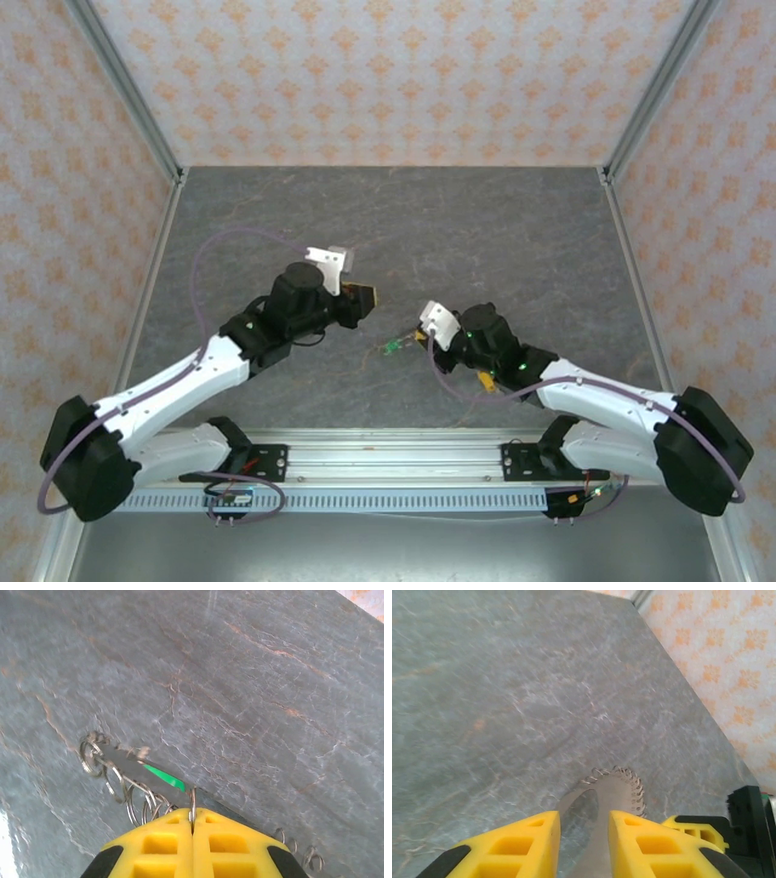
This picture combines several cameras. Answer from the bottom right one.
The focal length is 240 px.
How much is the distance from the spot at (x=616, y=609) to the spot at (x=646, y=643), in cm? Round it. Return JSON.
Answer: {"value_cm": 13}
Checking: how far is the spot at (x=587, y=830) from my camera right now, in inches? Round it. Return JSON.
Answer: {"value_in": 12}
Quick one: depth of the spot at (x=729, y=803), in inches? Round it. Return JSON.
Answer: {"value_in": 8}
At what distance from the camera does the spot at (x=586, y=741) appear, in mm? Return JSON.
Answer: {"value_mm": 375}
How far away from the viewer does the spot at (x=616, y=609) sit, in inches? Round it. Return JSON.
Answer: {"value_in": 26}
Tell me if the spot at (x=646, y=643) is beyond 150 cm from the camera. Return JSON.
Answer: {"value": false}
